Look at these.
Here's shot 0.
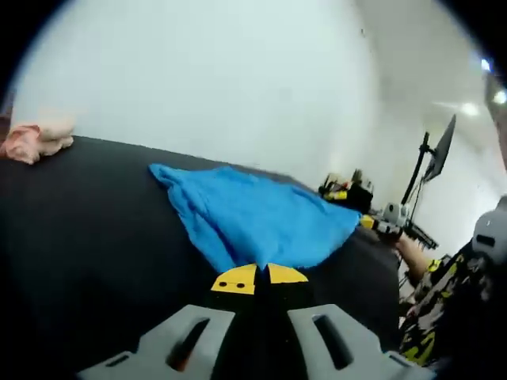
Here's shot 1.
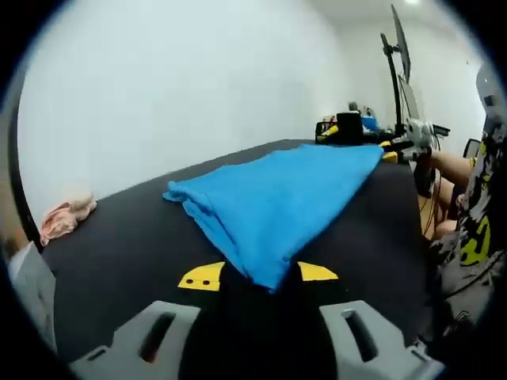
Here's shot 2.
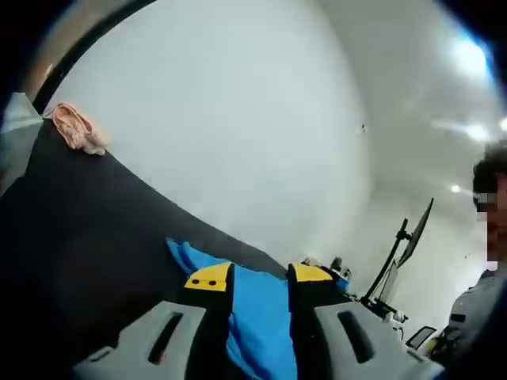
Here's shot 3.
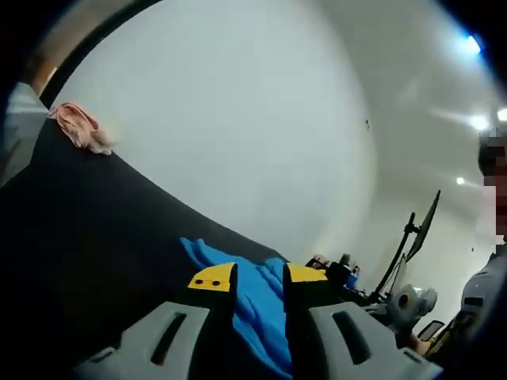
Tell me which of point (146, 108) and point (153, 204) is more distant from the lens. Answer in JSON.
{"answer": "point (146, 108)"}

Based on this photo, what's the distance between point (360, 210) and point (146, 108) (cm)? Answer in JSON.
{"answer_cm": 229.8}

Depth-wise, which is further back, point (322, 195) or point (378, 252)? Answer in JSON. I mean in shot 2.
{"answer": "point (378, 252)"}

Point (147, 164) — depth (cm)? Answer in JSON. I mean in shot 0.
{"answer_cm": 30.7}

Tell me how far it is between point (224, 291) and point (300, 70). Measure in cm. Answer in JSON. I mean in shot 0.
{"answer_cm": 86.6}

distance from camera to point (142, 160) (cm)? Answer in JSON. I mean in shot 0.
{"answer_cm": 31.3}

